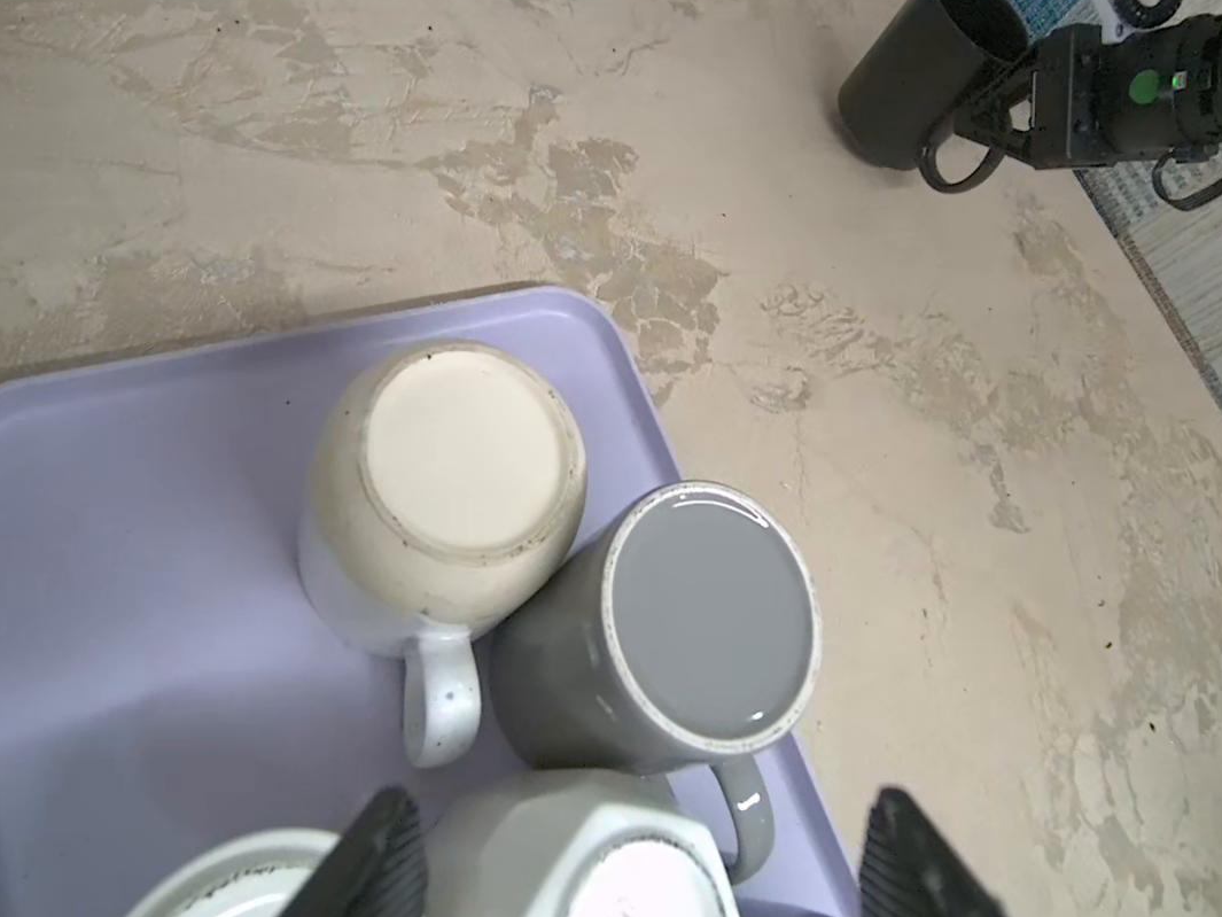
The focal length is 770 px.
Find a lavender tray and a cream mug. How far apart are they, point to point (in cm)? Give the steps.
Lavender tray: at (163, 714), depth ≈ 25.5 cm
Cream mug: at (446, 489), depth ≈ 23.0 cm
Difference across the image ≈ 12.3 cm
Depth difference = 25.5 - 23.0 = 2.5 cm
Total distance = sqrt(difference across the image^2 + depth difference^2) = sqrt(12.3^2 + 2.5^2) = 12.6 cm
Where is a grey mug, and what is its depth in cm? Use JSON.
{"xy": [653, 666], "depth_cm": 21.4}
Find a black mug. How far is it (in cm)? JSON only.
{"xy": [951, 39], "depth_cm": 46.6}
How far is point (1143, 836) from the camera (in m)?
0.418
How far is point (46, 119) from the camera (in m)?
0.322
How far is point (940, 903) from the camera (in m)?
0.073
